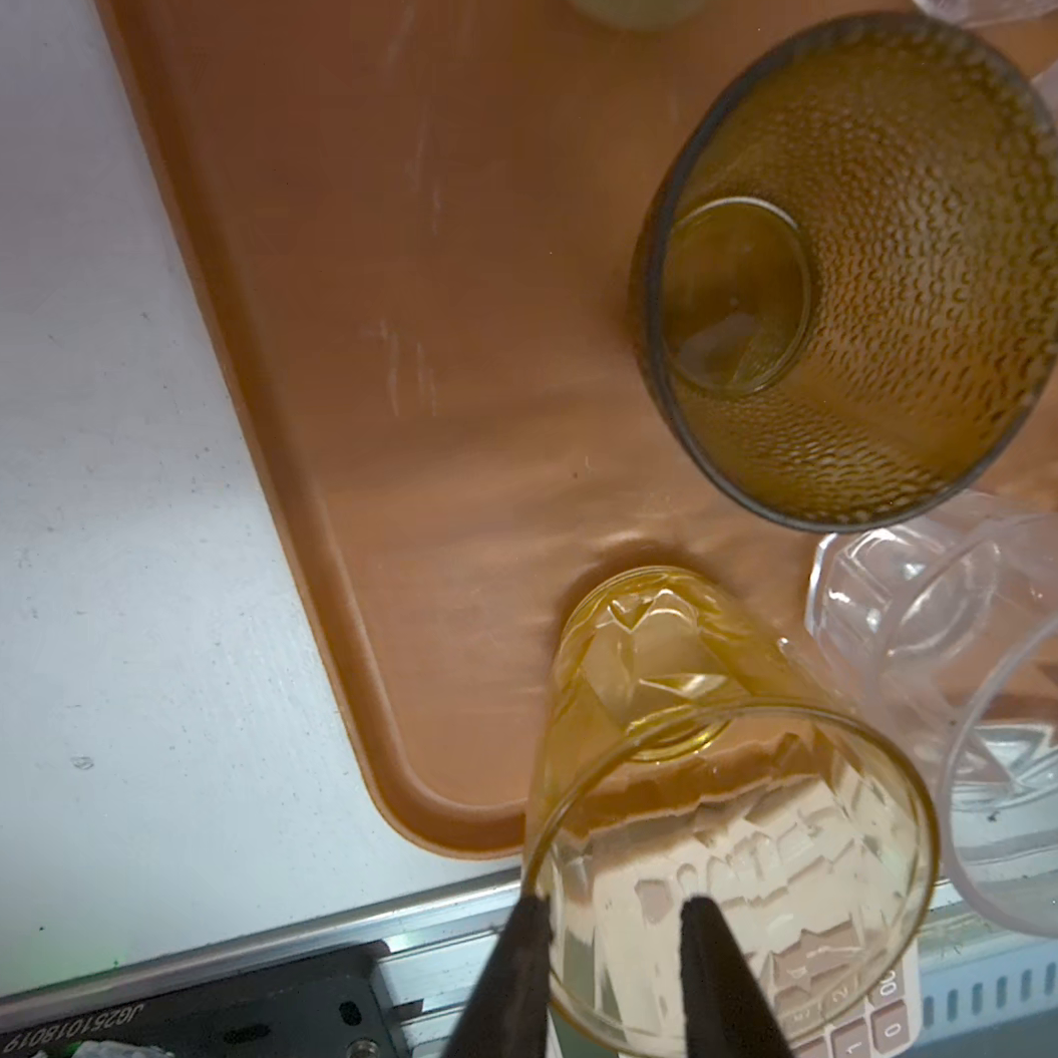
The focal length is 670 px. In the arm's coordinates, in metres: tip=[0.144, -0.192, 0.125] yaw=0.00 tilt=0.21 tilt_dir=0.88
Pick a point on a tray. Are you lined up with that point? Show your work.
Tray: at (411, 139)
Spot straight below the gripper: (555, 620)
Gap right in the picture ≈ -0.032 m
Gap up in the picture ≈ 0.118 m
Picture right, in the arm's axes = (cos(yaw), sin(yaw)) = (cos(0.00), sin(0.00)) = (1.000, 0.000)
Picture up, in the arm's axes = (-sin(yaw), cos(yaw)) = (0.000, 1.000)
Move = gap right · picture right + gap up · picture up = -0.032 · (1.000, 0.000) + 0.118 · (0.000, 1.000) = (-0.032, 0.118) m
New position = tip + move = (0.144, -0.192) + (-0.032, 0.118) = (0.112, -0.074) m
Length of the move = √((-0.032)² + 0.118²) = 0.122 m
Lined up (within 0.02 m)? 0.122 ≥ 0.02, so no
